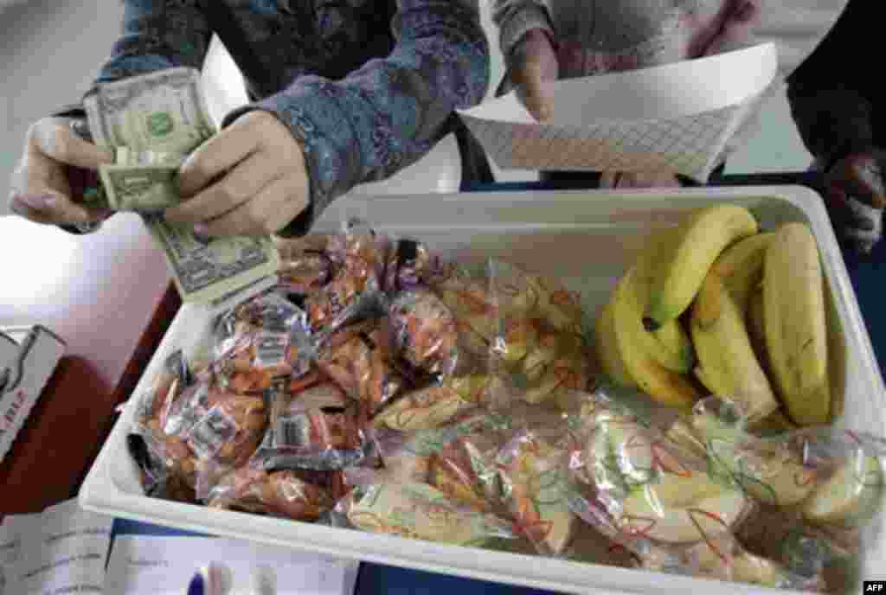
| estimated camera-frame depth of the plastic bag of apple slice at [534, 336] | 694mm. |
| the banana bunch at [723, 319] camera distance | 621mm. |
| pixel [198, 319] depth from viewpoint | 750mm. |
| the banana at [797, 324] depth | 599mm. |
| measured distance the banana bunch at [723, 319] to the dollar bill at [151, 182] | 417mm. |
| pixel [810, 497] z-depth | 542mm. |
